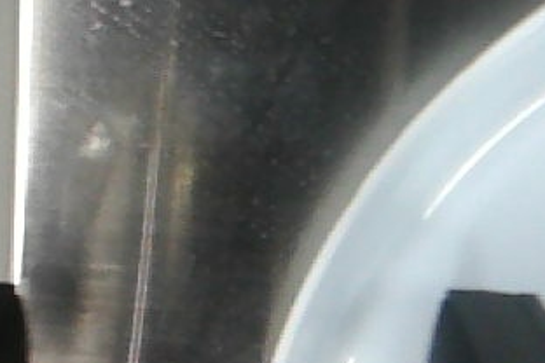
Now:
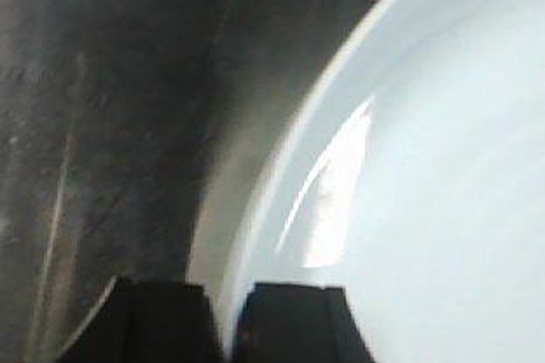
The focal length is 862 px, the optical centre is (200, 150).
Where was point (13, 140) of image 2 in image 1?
[125, 2]
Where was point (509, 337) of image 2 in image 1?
out of view
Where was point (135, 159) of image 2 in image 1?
[304, 12]
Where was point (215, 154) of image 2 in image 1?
out of view
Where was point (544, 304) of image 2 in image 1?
out of view
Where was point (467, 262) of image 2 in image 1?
out of view
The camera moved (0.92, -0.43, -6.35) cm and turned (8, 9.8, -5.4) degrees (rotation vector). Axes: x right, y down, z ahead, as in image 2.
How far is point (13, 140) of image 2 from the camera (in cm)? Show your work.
Match in image 1: (125, 2)
Lens distortion: small
Corrected for the turn = (125, 2) rotated by (-8, -9.8, 5.4) degrees = (-16, 108)
Parallax in y = 108 - 140 = -32 px
Pixels from centre = 108 - 150 = -42 px
Depth = (focal length × move down - pixels from centre × move ahead) / parallax = (862 × (-0.43) - (-42) × (-6.35)) / (-32) = (-370.66 - 266.7) / (-32) = -637.36 / (-32) = 19.9 cm
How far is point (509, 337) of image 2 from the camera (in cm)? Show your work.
Match in image 1: out of view, so can't triangulate
Depth by eye ≈ 17.4 cm
